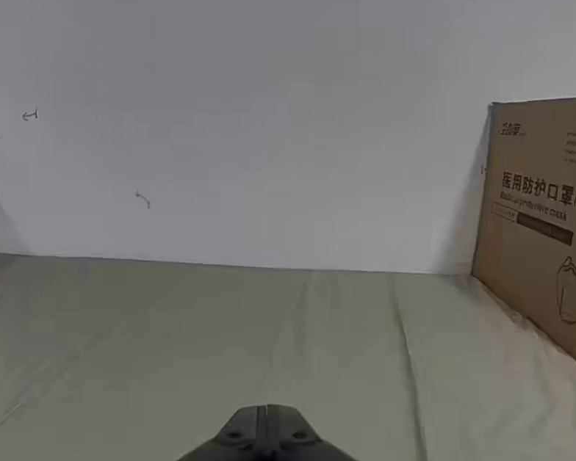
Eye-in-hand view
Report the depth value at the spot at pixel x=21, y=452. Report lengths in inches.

13.8 in.

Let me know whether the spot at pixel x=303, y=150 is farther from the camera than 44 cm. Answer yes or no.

Yes.

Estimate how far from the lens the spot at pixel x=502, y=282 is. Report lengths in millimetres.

975 mm.

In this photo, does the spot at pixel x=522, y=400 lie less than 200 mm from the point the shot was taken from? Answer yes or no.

No.

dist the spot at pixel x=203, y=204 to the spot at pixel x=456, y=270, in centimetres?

73.9 cm.

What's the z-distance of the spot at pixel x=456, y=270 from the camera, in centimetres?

115.3 cm.

